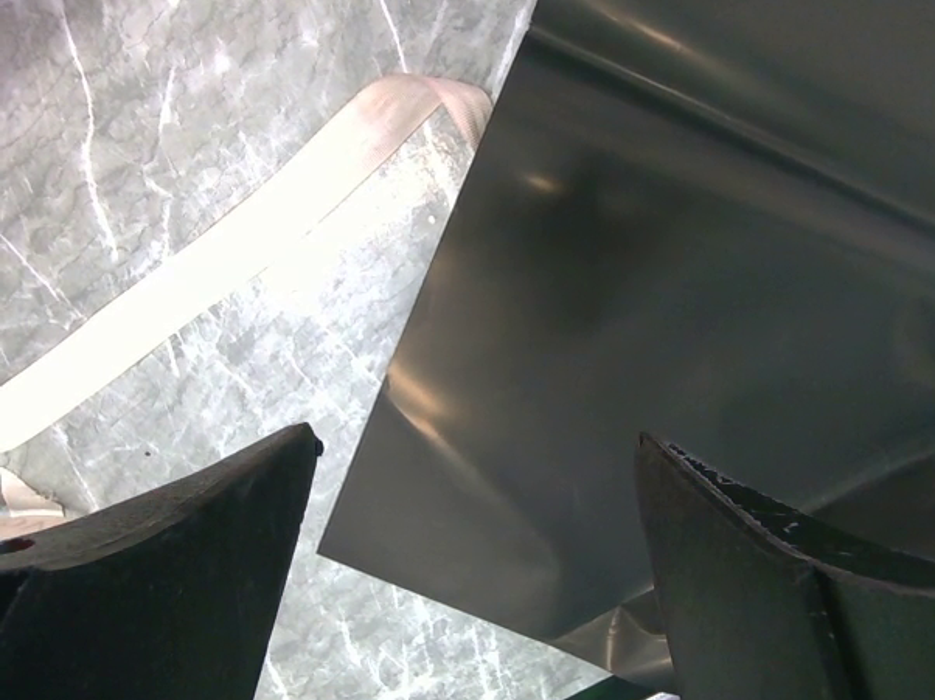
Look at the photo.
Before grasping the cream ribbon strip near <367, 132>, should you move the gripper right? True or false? False.
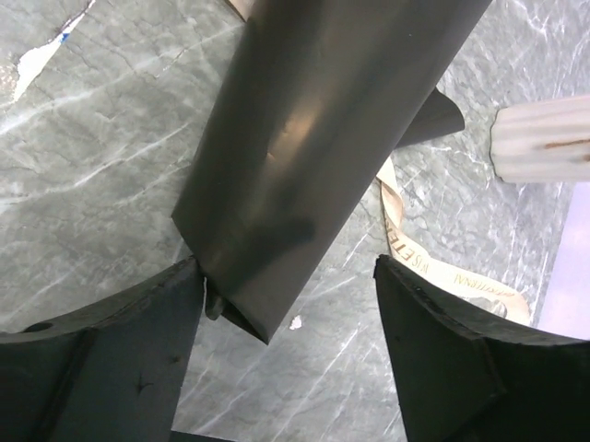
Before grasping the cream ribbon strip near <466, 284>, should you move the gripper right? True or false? True.
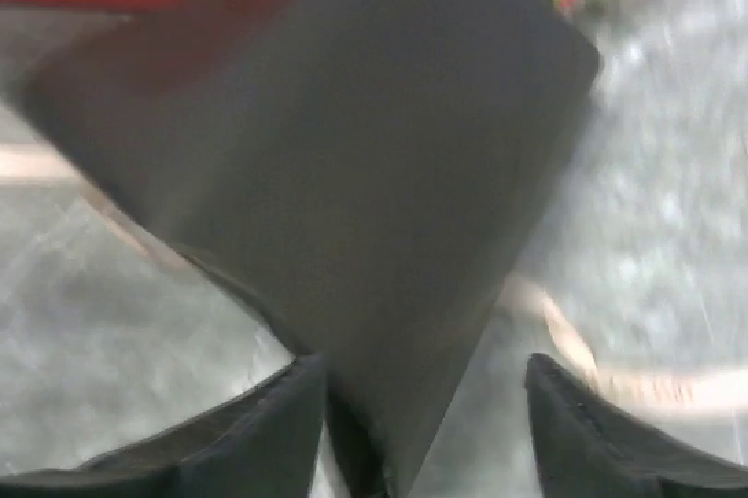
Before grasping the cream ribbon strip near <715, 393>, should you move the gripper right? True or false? True.
